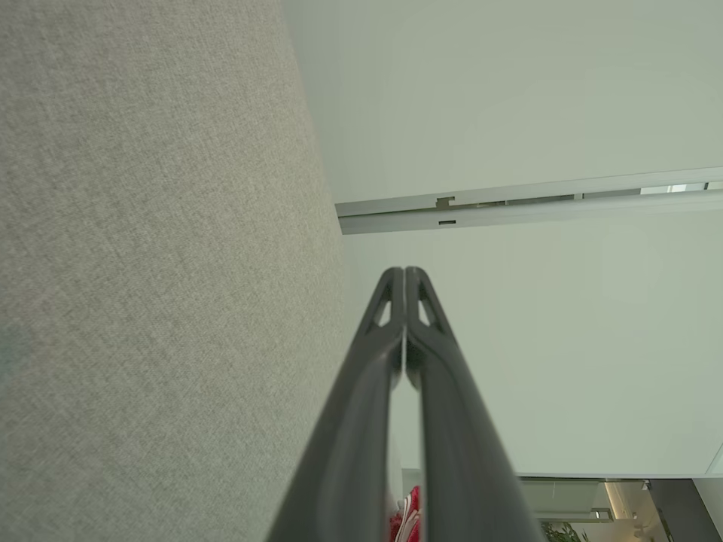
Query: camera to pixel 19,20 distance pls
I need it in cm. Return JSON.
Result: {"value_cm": 13.1}
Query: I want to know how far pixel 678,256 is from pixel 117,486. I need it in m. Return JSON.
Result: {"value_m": 0.909}
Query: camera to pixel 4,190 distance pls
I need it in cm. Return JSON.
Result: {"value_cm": 12.8}
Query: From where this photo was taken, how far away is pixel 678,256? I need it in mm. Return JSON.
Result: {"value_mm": 671}
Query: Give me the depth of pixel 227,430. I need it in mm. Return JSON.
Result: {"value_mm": 227}
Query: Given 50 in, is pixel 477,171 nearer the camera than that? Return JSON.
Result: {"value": true}
